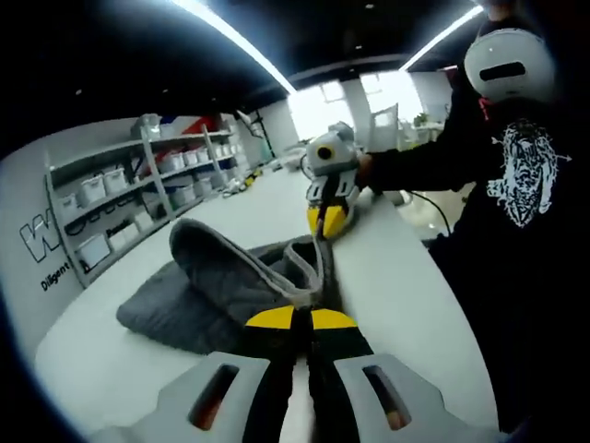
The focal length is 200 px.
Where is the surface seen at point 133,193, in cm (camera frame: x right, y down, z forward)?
(-246.3, -40.7, 211.9)

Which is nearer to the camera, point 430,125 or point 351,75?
point 430,125

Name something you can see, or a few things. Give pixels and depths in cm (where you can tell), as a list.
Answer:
- person (516, 211)
- counter (397, 295): 14.4 cm

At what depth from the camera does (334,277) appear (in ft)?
0.658

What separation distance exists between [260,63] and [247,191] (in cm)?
291.4

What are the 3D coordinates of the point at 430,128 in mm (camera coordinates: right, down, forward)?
(2987, -2081, 3324)

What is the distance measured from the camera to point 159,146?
2381 millimetres

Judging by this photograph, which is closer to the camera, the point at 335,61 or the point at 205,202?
the point at 205,202

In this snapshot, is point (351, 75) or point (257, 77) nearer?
point (257, 77)

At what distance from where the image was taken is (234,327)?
15.3 cm

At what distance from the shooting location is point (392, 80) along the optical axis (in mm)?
4533

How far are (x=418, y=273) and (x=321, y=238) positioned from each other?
129 mm

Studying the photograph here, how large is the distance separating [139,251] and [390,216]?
96.5cm

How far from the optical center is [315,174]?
33.5 centimetres

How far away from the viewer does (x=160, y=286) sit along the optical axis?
8.82 inches

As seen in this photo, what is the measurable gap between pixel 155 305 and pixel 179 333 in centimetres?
7.0

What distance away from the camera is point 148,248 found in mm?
637

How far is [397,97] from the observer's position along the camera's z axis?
4.745 meters
